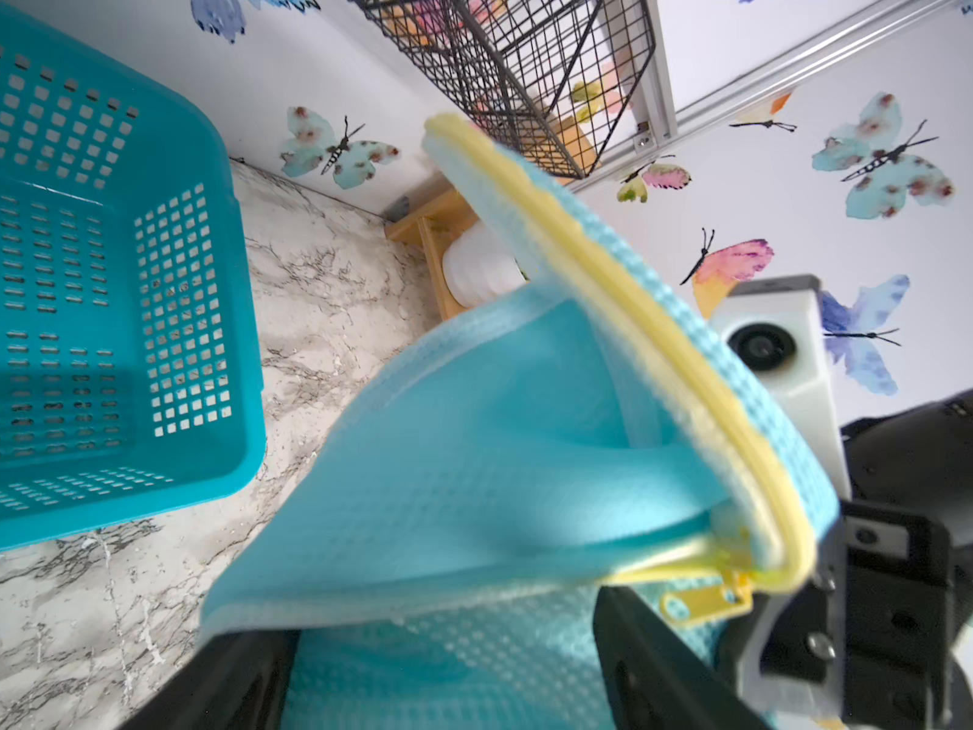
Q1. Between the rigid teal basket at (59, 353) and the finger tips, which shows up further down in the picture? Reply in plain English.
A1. The finger tips are further down in the picture.

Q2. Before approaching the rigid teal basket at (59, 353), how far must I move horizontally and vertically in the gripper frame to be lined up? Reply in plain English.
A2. The gripper should go 26.8cm left and 2.9cm down.

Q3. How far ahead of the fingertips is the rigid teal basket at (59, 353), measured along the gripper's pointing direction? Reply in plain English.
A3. 19.8cm ahead.

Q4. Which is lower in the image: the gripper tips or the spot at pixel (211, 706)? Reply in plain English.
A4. The spot at pixel (211, 706) is lower in the image.

